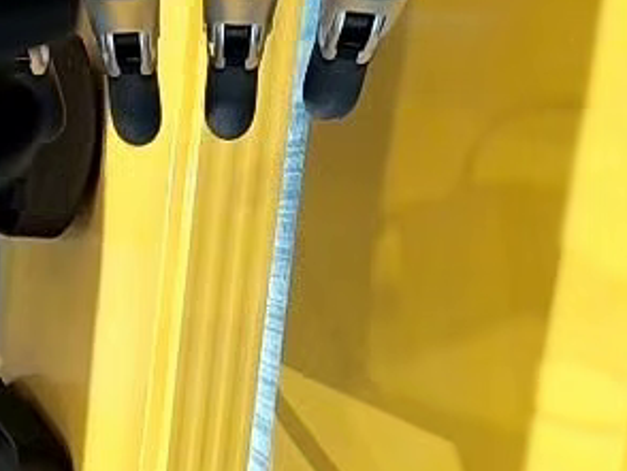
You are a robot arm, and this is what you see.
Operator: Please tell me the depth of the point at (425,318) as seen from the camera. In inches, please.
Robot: 24.8 inches
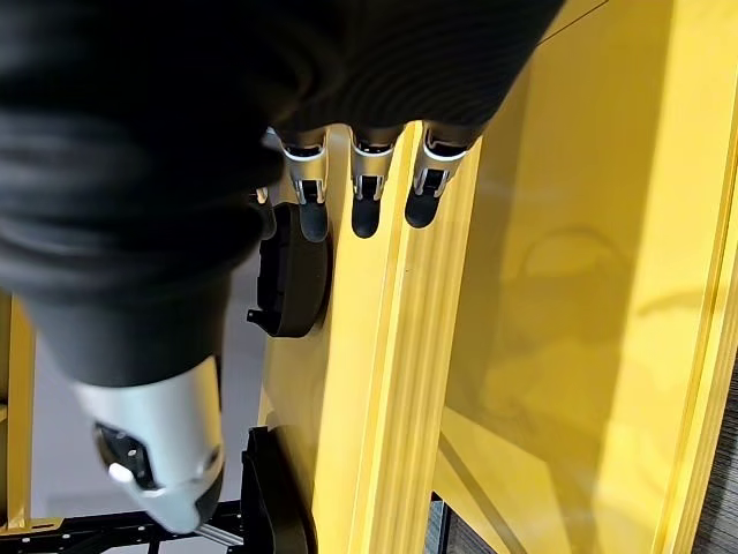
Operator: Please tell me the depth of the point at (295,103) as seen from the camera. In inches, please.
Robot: 2.4 inches
